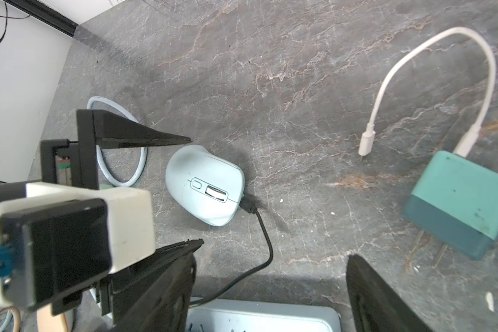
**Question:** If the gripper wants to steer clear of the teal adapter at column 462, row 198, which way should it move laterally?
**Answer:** left

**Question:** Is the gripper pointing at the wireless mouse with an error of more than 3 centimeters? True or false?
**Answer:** true

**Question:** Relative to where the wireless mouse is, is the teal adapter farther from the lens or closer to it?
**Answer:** closer

